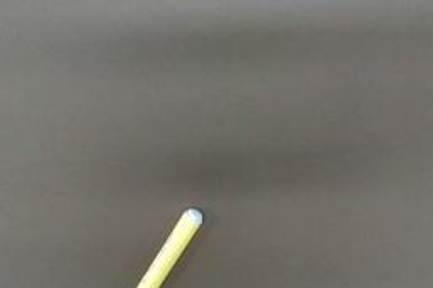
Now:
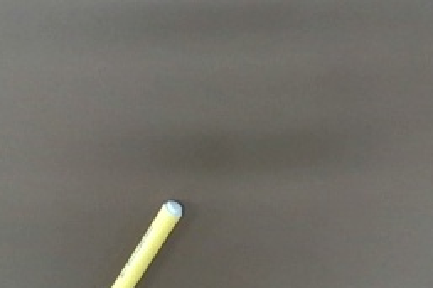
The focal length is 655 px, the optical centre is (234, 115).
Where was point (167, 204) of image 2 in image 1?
[188, 211]
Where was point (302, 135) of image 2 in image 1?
[318, 144]
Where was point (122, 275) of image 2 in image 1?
[143, 281]
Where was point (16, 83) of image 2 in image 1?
[44, 94]
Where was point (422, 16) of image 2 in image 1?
out of view
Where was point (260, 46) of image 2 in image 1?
[278, 58]
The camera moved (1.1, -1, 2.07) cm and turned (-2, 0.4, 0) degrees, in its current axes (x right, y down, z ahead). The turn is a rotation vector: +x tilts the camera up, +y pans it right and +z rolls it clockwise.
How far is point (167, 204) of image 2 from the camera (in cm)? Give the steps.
Same point in image 1: (188, 211)
Lens distortion: small
With the camera's turn undone = (188, 211) rotated by (2, -0.4, 0) degrees = (184, 188)
Disparity in x = 184 - 167 = 17 px
Pixels from centre = 184 - 234 = -50 px
Depth = (focal length * move right - pixels from centre * move ahead) / disparity = (655 * 1.1 - (-50) * 2.07) / 17 = (720.5 - (-103.5)) / 17 = 824 / 17 = 48.5 cm
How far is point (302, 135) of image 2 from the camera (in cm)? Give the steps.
Same point in image 1: (318, 144)
Lens distortion: small
With the camera's turn undone = (318, 144) rotated by (2, -0.4, 0) degrees = (313, 121)
Disparity in y = 121 - 135 = -14 px
Pixels from centre = 121 - 115 = 6 px
Depth = (focal length * move down - pixels from centre * move ahead) / disparity = (655 * (-1) - 6 * 2.07) / (-14) = (-655 - 12.42) / (-14) = -667.42 / (-14) = 47.7 cm
